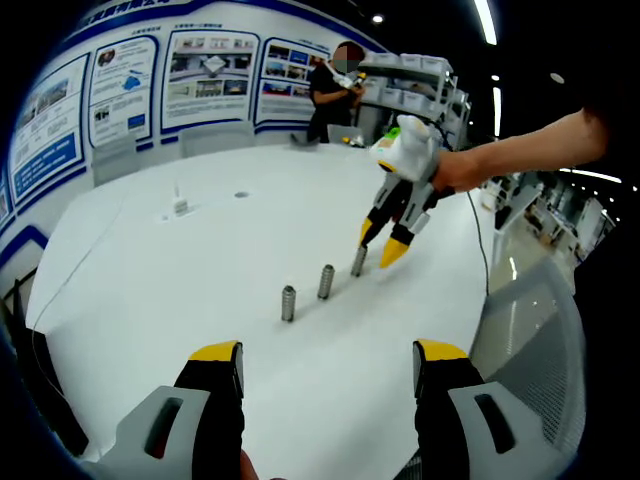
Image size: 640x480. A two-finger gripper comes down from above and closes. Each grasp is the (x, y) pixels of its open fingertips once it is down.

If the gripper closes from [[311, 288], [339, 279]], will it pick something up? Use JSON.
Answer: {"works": true}

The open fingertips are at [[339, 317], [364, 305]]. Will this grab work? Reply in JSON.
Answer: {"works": false, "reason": "misses"}

